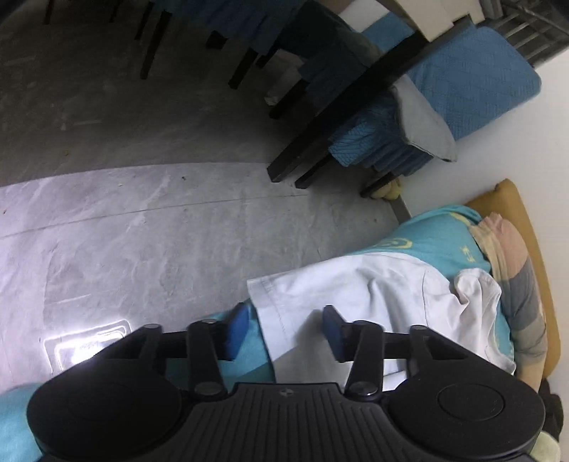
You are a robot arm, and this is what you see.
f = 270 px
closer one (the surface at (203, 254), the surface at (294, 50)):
The surface at (203, 254).
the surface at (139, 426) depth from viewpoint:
4.1 centimeters.
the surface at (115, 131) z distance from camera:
51.3 centimeters.
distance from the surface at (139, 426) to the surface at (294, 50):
116.9 centimeters.
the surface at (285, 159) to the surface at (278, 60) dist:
86.2 centimeters.
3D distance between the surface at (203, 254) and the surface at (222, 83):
67.2 centimeters.
